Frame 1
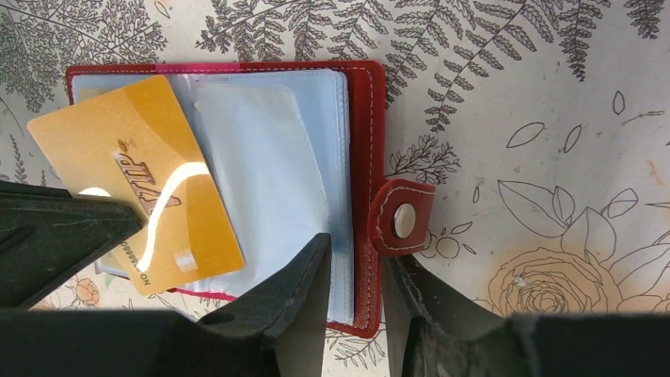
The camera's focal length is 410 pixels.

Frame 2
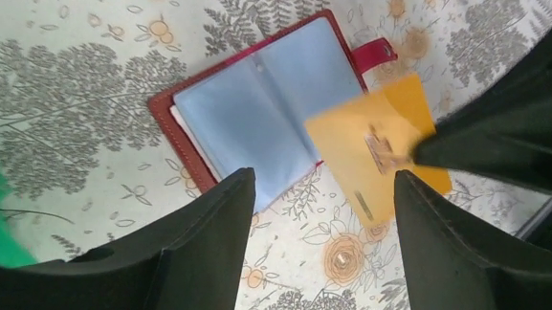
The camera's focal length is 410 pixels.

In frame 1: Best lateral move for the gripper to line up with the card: left.
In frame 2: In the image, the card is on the right.
